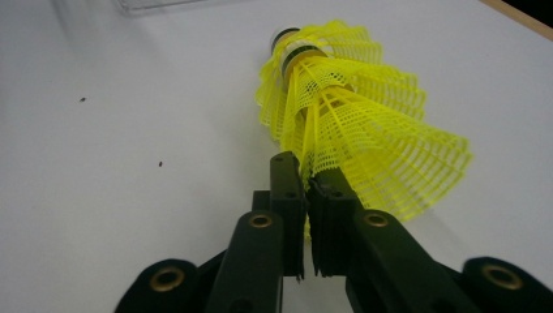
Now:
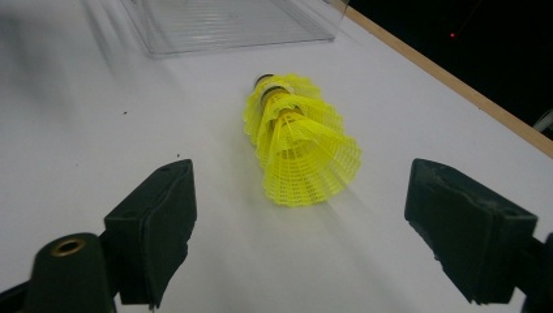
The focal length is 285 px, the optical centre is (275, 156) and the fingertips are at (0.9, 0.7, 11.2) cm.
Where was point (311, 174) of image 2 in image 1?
[366, 185]
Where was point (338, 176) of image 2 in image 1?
[414, 191]
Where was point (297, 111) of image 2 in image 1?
[344, 87]
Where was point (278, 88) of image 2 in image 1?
[308, 48]
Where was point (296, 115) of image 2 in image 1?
[343, 92]
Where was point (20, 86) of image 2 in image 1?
out of view
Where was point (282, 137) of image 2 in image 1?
[323, 131]
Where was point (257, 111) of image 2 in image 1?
[278, 87]
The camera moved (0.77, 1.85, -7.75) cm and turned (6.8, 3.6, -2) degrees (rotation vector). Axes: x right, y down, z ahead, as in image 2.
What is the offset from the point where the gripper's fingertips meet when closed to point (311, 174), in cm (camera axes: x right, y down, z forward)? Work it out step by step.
Same point in image 1: (366, 185)
Lens distortion: small
Corrected for the turn = (366, 185) rotated by (-6.8, -3.6, 2) degrees = (347, 222)
Shift in y = 222 − 174 = 48 px
Pixels from centre = 222 − 156 = 66 px
Depth = (focal length × move down − pixels from centre × move ahead) / shift = (285 × 1.85 − 66 × (-7.75)) / 48 = (527.25 − (-511.5)) / 48 = 1038.75 / 48 = 21.6 cm
Right of the camera = (x − centre x) × depth / focal length = (311 − 275) × 21.6 / 285 = 2.7 cm
Down from the camera = (y − centre y) × depth / focal length = (174 − 156) × 21.6 / 285 = 1.4 cm
Offset = (right, down, depth) − fingertips = (2.7, 1.4, 21.6) − (0.9, 0.7, 11.2) = (1.8, 0.7, 10.4) cm
Between the fingers? no
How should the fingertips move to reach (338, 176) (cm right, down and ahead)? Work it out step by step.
Same point in image 1: (414, 191)
Lens distortion: small
Corrected for the turn = (414, 191) rotated by (-6.8, -3.6, 2) degrees = (393, 229)
Shift in x = 393 − 338 = 55 px
Pixels from centre = 393 − 275 = 118 px
Depth = (focal length × move right − pixels from centre × move ahead) / shift = (285 × 0.77 − 118 × (-7.75)) / 55 = (219.45 − (-914.5)) / 55 = 1133.95 / 55 = 20.6 cm
Right of the camera = (x − centre x) × depth / focal length = (338 − 275) × 20.6 / 285 = 4.6 cm
Down from the camera = (y − centre y) × depth / focal length = (176 − 156) × 20.6 / 285 = 1.4 cm
Offset = (right, down, depth) − fingertips = (4.6, 1.4, 20.6) − (0.9, 0.7, 11.2) = (3.7, 0.7, 9.4) cm
Between the fingers? no
